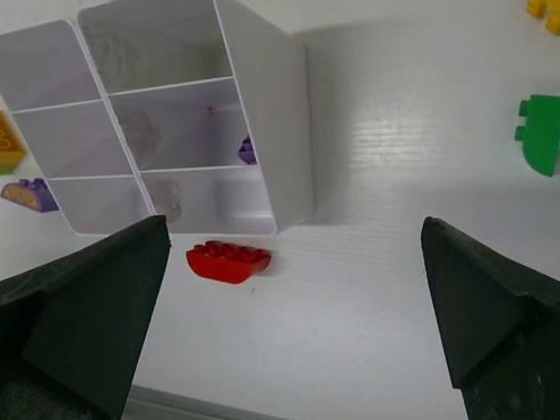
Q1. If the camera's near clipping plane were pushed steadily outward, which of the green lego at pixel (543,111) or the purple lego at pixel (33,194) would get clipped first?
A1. The green lego.

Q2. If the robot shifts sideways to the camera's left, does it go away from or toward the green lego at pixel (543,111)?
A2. Away from.

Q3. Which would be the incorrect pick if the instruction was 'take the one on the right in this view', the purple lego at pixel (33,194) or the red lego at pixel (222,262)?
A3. The purple lego.

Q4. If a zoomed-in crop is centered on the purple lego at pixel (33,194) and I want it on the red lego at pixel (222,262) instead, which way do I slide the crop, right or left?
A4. Right.

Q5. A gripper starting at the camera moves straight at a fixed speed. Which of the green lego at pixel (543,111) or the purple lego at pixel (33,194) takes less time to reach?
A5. The green lego.

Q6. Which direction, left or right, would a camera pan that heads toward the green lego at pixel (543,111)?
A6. Right.

